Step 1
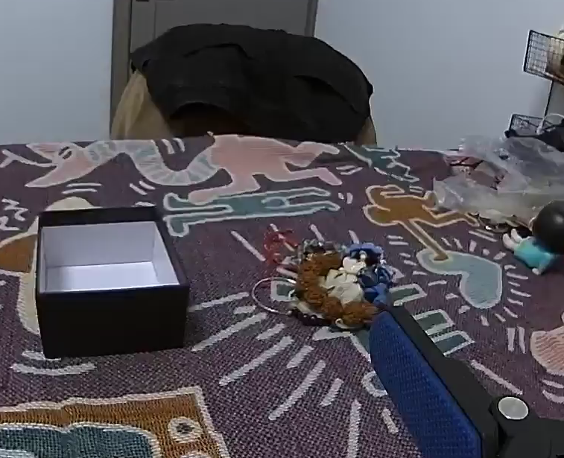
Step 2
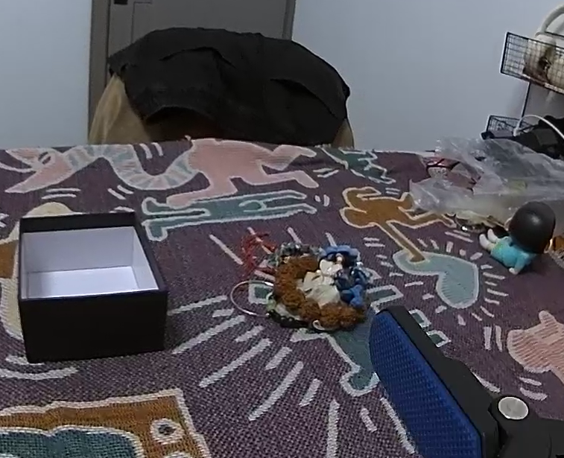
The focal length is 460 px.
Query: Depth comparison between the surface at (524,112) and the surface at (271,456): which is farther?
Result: the surface at (524,112)
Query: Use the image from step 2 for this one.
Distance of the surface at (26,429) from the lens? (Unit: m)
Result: 0.236 meters
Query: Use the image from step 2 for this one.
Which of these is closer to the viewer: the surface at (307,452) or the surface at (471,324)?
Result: the surface at (307,452)
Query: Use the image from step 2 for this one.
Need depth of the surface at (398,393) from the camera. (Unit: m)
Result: 0.107 meters
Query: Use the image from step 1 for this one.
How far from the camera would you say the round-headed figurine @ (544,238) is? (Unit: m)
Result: 0.497 meters
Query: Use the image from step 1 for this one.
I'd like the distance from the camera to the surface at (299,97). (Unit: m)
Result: 0.861 meters
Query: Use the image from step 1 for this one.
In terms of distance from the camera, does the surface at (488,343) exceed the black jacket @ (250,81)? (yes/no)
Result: no
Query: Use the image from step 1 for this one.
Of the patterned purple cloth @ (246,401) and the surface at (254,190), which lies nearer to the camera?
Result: the patterned purple cloth @ (246,401)
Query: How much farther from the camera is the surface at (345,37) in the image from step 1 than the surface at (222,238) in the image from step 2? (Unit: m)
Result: 1.244 meters
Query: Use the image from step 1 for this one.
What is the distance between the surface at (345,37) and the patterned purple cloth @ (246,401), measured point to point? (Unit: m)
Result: 1.710 meters
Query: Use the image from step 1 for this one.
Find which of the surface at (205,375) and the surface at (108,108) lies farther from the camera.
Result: the surface at (108,108)
